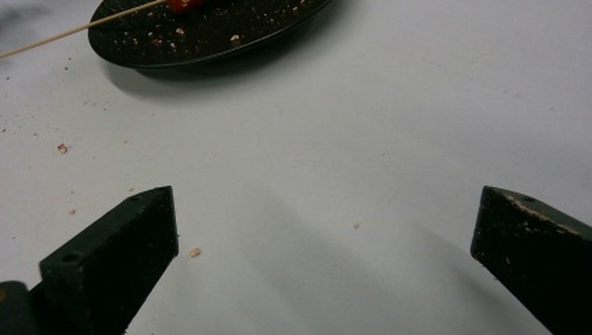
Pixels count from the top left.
The camera is separated from the point at (374, 286) by 0.108 metres.
The camera depth at the point at (496, 261) is 0.075 metres.
Of the point at (494, 119) and the point at (307, 275), the lower depth value goes to the point at (307, 275).
The point at (577, 210) sits 0.109 metres from the camera.
Measured from the camera, the point at (309, 212) is 0.130 metres away.
In the real scene, the point at (307, 275) and the point at (577, 210) are separated by 0.101 metres, point to point.
